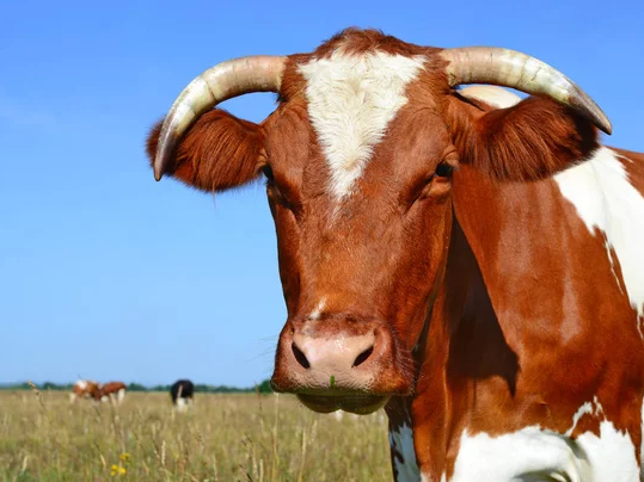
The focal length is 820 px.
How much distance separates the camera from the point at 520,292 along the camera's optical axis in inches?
190

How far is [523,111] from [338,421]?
9.10 m

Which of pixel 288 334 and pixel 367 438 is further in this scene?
pixel 367 438

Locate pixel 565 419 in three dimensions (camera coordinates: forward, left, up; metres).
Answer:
(4.66, -1.38, -1.01)

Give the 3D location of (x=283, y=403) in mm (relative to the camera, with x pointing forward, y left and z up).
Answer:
(19394, 899, -3836)

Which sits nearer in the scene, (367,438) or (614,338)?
(614,338)

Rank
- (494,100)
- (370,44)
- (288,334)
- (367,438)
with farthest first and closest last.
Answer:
(367,438), (494,100), (370,44), (288,334)

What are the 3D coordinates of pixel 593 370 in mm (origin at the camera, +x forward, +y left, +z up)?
(4701, -1549, -740)

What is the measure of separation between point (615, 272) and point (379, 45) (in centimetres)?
211

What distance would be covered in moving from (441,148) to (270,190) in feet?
2.85

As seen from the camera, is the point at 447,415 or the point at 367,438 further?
the point at 367,438

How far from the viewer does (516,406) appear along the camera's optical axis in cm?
465

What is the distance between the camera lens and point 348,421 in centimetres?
1244

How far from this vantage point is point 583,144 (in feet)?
14.1

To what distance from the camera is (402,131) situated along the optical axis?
3.83m

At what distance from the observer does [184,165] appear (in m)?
4.78

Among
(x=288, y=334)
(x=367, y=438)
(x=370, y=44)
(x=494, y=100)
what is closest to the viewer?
(x=288, y=334)

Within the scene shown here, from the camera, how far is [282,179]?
12.7ft

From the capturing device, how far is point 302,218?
371 centimetres

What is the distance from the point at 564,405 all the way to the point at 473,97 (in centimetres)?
203

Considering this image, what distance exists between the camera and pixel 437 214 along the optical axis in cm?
392

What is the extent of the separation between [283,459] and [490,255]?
341 centimetres

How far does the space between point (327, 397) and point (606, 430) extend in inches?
85.3
